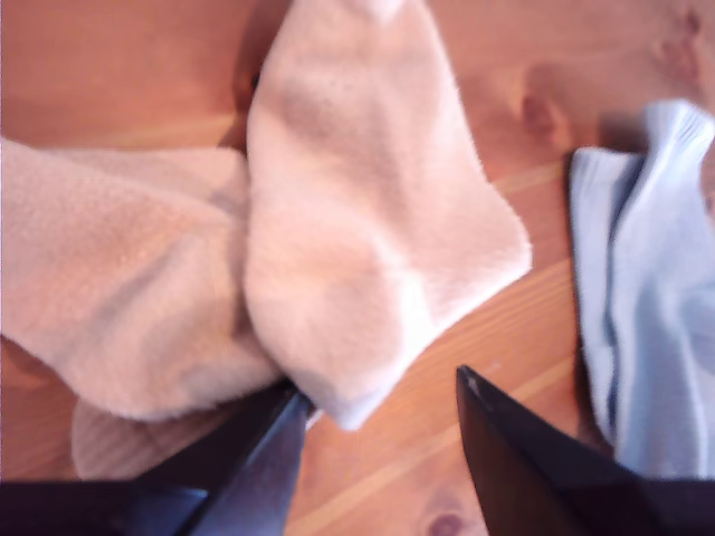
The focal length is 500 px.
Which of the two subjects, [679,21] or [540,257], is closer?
[540,257]

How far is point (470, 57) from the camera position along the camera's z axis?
0.213 meters

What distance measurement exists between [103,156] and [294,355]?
0.080 metres

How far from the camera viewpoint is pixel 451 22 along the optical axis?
20.8 cm

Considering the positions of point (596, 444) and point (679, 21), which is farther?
point (679, 21)

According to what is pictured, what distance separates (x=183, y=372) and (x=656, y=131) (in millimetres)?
232

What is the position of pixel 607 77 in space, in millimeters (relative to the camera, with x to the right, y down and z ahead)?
(122, -99, 257)

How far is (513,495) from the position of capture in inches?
3.68

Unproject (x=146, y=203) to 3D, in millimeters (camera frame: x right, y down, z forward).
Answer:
(-52, -17, 120)

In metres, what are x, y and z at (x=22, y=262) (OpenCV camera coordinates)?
(-0.076, -0.002, 0.112)

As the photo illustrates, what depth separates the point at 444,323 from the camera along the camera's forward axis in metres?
0.123

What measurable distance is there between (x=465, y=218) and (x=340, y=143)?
0.130ft

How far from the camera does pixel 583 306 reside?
0.245 metres

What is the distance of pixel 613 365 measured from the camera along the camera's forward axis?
0.799 feet

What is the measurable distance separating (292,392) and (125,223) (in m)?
0.055

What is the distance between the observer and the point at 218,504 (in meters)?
0.077

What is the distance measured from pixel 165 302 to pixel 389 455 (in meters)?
0.115

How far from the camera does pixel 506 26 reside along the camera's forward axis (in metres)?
0.223

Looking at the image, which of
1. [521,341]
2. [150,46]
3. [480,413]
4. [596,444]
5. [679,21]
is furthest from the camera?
[679,21]

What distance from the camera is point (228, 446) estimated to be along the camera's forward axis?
92 millimetres

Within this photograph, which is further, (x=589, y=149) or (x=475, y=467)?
(x=589, y=149)

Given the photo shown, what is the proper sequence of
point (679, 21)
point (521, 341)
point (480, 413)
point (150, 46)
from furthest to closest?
point (679, 21), point (521, 341), point (150, 46), point (480, 413)
